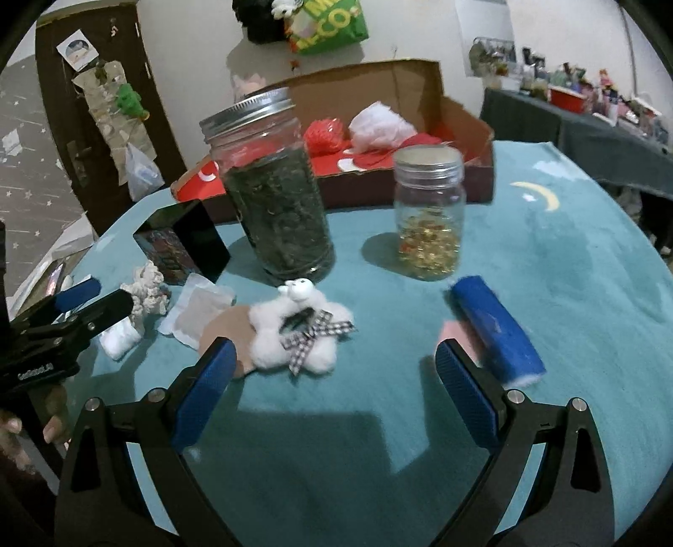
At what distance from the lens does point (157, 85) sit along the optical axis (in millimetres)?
1050

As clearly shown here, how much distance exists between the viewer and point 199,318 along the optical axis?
16.9 centimetres

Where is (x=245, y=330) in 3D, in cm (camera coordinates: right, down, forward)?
(-5.4, 3.8, 14.9)

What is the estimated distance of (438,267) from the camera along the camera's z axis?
0.16m

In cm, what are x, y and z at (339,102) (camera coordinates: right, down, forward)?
(0.9, -28.7, 38.3)

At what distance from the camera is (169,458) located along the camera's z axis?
0.04 metres

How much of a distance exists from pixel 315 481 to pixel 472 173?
23.8cm

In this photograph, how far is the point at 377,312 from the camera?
15.2 cm

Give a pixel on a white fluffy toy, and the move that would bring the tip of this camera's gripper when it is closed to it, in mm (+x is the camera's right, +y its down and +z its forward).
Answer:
(294, 333), offset (-22, -3, 2)

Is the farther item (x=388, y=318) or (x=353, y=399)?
(x=388, y=318)

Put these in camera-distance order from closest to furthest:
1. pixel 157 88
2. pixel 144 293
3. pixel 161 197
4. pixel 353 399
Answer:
pixel 353 399
pixel 144 293
pixel 161 197
pixel 157 88

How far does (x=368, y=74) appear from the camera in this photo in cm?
34.0

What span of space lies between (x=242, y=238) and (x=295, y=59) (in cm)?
121.1

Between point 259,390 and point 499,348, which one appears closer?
point 499,348

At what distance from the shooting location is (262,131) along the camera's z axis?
0.374 feet

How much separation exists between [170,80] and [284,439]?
182.7 centimetres

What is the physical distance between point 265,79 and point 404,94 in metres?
1.07

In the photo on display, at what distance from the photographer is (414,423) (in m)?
0.10
